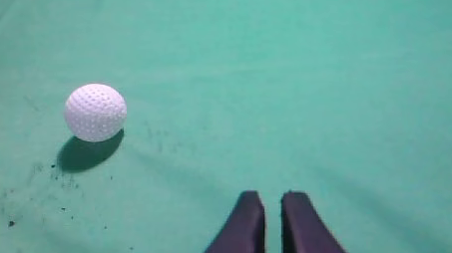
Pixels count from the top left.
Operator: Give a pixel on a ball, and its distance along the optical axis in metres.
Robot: [96, 112], 0.323 metres
